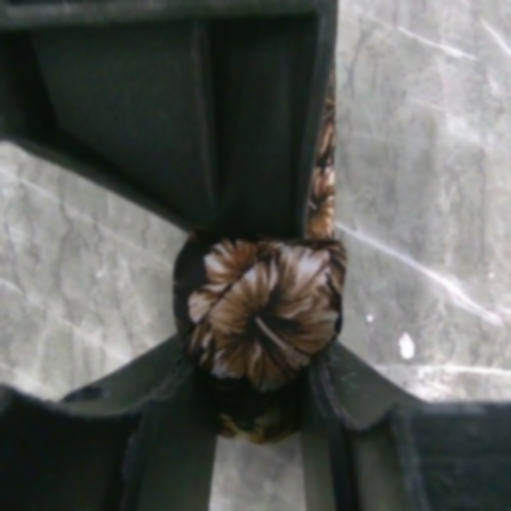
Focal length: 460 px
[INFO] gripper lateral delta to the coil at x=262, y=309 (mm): right by 2
